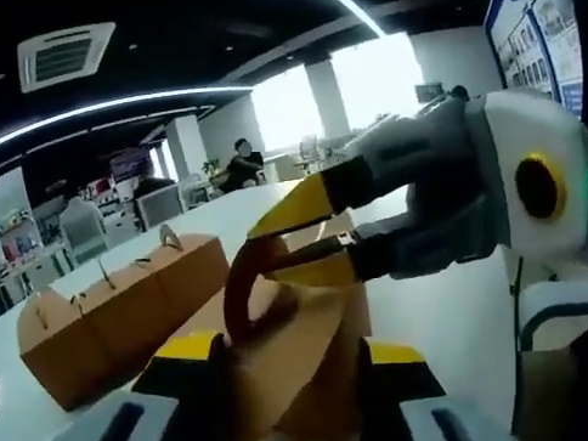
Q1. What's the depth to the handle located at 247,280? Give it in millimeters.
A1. The camera is 129 mm from the handle located at 247,280.

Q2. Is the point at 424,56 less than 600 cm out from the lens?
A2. yes

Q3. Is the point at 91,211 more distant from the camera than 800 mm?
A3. yes

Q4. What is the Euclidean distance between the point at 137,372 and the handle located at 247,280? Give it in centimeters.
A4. They're about 20.7 cm apart.

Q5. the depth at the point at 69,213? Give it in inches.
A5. Roughly 70.8 in from the viewpoint.

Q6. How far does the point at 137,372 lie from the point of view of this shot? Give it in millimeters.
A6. That's 201 mm.

